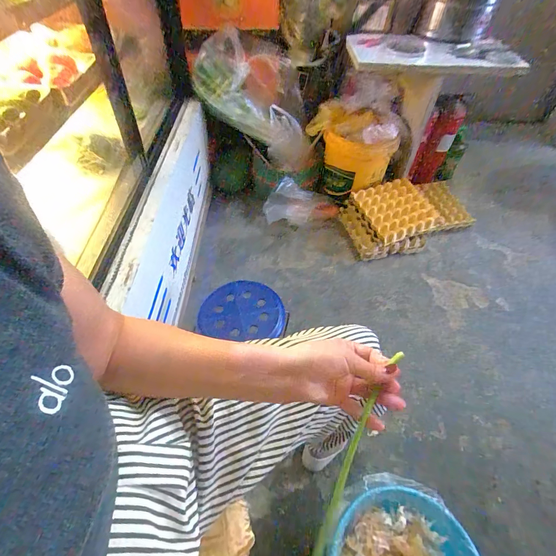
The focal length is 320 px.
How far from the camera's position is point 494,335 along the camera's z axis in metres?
1.108

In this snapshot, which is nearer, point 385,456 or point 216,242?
point 385,456

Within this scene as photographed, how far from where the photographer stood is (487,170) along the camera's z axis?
5.149ft

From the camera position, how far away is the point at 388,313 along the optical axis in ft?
3.957

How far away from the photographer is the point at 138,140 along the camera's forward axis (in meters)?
0.927

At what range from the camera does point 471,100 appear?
4.025 feet

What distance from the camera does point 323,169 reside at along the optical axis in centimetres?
145.6

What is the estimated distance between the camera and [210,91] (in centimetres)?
133.3

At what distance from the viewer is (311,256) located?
1412 mm

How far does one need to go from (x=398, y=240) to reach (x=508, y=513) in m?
0.865

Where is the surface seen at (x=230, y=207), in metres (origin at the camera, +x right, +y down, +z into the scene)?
(-0.236, -0.352, 1.596)

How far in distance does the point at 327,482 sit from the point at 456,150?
1.409m

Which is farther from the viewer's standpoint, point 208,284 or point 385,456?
point 208,284

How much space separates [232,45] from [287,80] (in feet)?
0.800

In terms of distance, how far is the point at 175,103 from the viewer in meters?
1.399

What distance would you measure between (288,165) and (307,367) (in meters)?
1.318

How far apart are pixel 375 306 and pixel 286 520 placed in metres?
0.750

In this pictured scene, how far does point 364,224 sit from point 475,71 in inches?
24.32

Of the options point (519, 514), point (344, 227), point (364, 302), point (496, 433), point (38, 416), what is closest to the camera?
point (38, 416)

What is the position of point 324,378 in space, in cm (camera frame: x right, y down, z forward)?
(5.1, 10.9, 35.0)

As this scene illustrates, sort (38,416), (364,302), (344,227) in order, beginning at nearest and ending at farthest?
(38,416)
(364,302)
(344,227)

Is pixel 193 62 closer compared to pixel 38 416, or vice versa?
pixel 38 416

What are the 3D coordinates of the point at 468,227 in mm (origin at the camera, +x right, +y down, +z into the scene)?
(847, -222, 1426)
